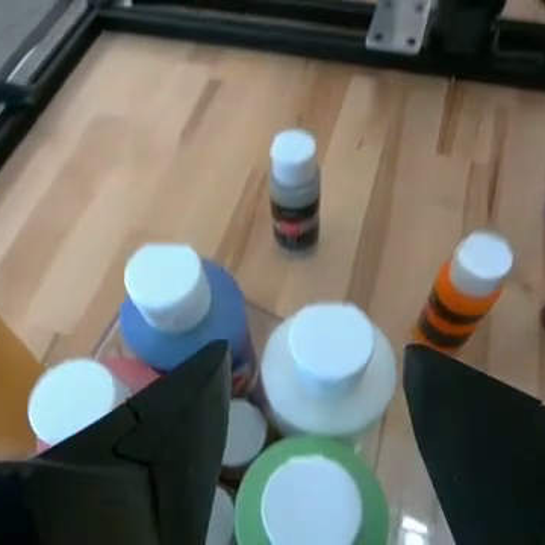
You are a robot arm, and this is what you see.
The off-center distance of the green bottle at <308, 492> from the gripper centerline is 0.1 cm to the left.
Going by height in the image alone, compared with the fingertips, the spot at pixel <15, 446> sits lower.
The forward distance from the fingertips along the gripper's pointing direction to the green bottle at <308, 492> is 0.7 cm.
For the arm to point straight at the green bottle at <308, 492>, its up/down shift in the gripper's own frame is 4.4 cm down.
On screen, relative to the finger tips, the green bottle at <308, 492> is lower.
